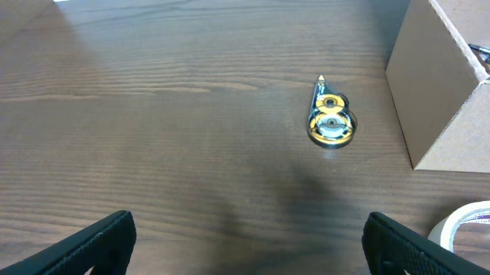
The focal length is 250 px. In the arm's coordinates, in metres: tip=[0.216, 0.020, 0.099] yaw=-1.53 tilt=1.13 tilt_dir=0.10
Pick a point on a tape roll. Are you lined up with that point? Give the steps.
Tape roll: pixel (473, 213)
Where the gripper would land, going straight down: below the image
Offset right in the image ≈ 0.146 m
Offset up in the image ≈ 0.032 m
Image right, in the arm's axes = (cos(yaw), sin(yaw)) = (cos(-1.53), sin(-1.53)) = (0.041, -0.999)
Image up, in the arm's axes = (-sin(yaw), cos(yaw)) = (0.999, 0.041)
Move = offset right × image right + offset up × image up = 0.146 × (0.041, -0.999) + 0.032 × (0.999, 0.041) = (0.038, -0.145) m
Goal = tip + move = (0.216, 0.020) + (0.038, -0.145) = (0.254, -0.125) m
Distance to move = √(0.038² + (-0.145)²) = 0.150 m
Lined up (within 0.02 m)? 0.150 ≥ 0.02, so no
